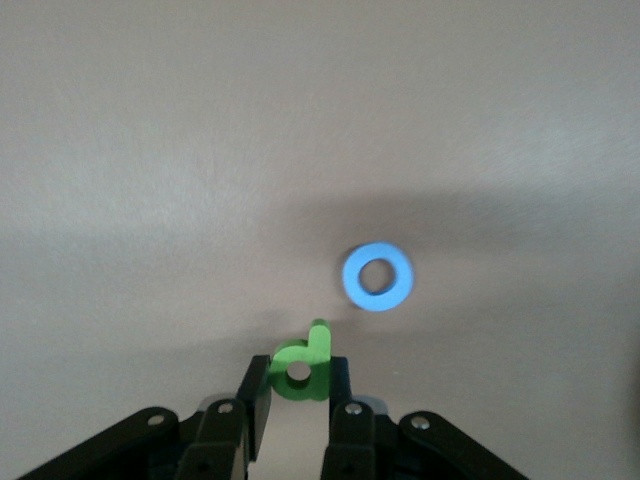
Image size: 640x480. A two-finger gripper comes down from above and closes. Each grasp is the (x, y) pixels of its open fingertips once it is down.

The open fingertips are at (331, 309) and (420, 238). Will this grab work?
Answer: Yes

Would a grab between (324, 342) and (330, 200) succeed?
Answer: No

